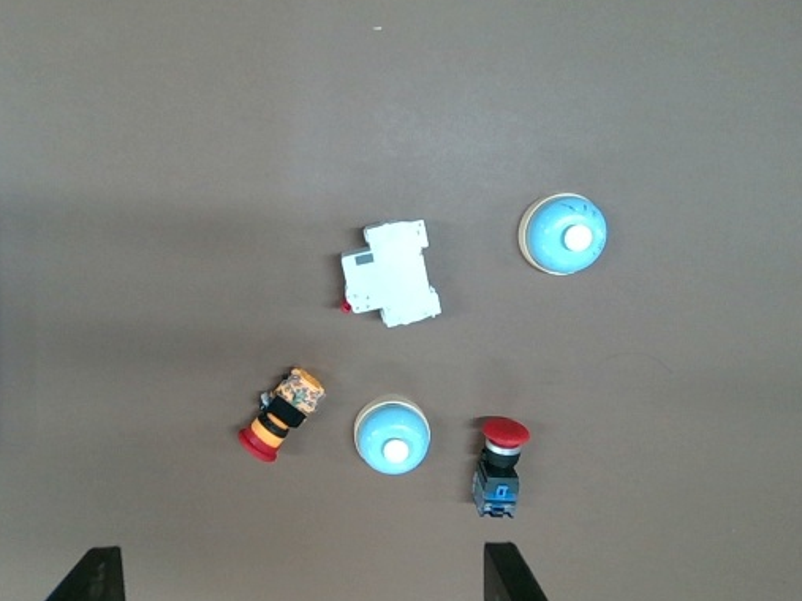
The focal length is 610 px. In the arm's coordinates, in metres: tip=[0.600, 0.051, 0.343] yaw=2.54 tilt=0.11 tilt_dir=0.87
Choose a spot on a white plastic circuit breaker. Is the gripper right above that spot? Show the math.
White plastic circuit breaker: pixel (383, 274)
Spot straight below the gripper: (330, 312)
Gap right in the image ~ 0.041 m
Gap up in the image ~ 0.036 m
Image right, in the arm's axes = (cos(yaw), sin(yaw)) = (cos(2.54), sin(2.54)) = (-0.824, 0.566)
Image up, in the arm's axes = (-sin(yaw), cos(yaw)) = (-0.566, -0.824)
Move = gap right * image right + gap up * image up = 0.041 * (-0.824, 0.566) + 0.036 * (-0.566, -0.824) = (-0.054, -0.006) m
New position = tip + move = (0.600, 0.051) + (-0.054, -0.006) = (0.546, 0.045) m
Distance to move = sqrt((-0.054)**2 + (-0.006)**2) = 0.054 m
Lined up (within 0.02 m)? 0.054 >= 0.02, so no
